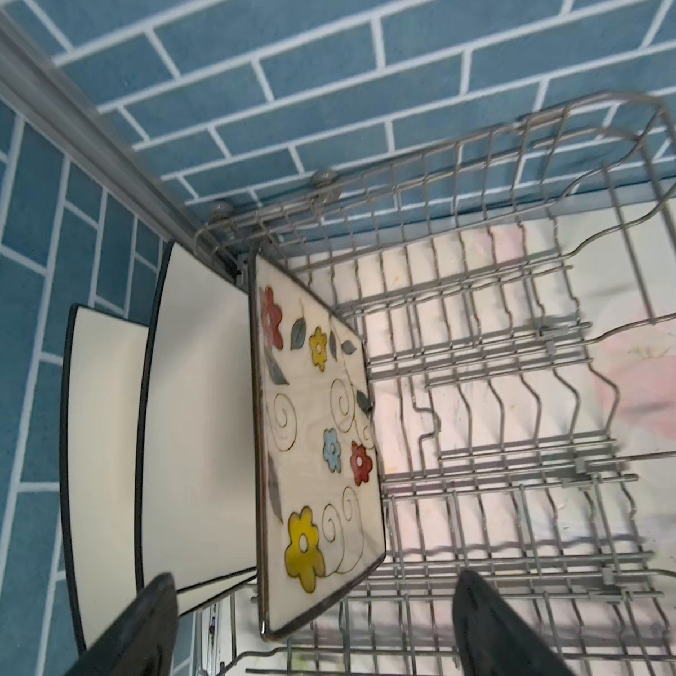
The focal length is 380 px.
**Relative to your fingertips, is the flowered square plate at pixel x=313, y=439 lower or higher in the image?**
higher

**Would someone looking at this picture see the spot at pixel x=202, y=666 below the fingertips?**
yes

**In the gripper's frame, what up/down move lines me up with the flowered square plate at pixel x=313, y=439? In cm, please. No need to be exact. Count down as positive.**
9

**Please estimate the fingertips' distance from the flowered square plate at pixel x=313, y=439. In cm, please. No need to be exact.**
18

